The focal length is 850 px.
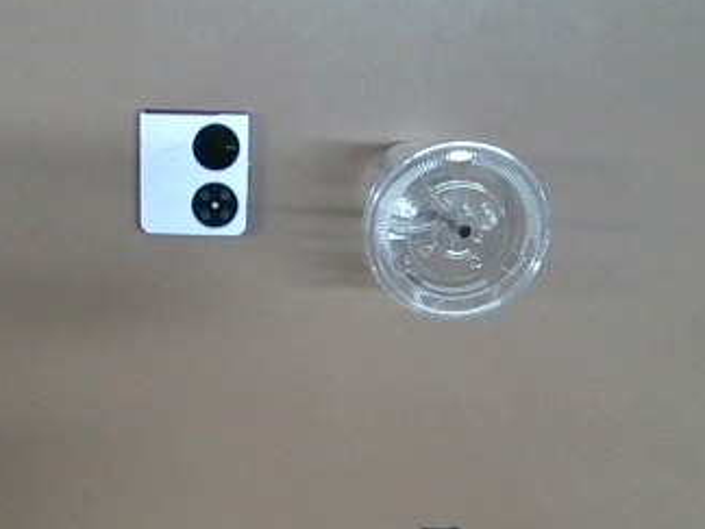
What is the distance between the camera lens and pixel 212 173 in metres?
0.571

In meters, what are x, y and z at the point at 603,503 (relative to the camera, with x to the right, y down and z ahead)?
(0.187, 0.181, 0.678)

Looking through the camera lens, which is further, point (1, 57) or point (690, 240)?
point (690, 240)

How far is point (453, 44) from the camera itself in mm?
569

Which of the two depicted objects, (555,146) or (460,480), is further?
(460,480)

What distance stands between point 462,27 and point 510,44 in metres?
0.034

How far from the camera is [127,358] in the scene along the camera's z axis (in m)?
0.605

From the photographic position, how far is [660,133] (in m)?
0.602

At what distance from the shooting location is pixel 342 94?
1.871 feet

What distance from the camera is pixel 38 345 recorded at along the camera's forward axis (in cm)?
59.5

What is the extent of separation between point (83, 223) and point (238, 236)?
110mm

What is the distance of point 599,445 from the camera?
663 mm

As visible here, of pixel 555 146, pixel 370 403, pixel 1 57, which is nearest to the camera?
pixel 1 57

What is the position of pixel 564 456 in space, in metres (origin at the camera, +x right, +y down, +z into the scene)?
(0.155, 0.143, 0.663)

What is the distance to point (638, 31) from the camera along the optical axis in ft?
1.904

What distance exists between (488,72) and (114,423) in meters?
0.367

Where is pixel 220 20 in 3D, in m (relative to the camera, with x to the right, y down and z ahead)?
(-0.087, -0.162, 0.547)

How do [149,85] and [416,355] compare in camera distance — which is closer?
[149,85]

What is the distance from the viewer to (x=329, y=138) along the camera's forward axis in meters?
0.577

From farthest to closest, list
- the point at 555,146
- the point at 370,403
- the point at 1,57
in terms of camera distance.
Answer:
the point at 370,403 > the point at 555,146 > the point at 1,57

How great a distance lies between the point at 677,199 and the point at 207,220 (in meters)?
0.325

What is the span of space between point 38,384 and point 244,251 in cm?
18.5

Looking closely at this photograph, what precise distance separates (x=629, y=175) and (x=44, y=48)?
408 mm
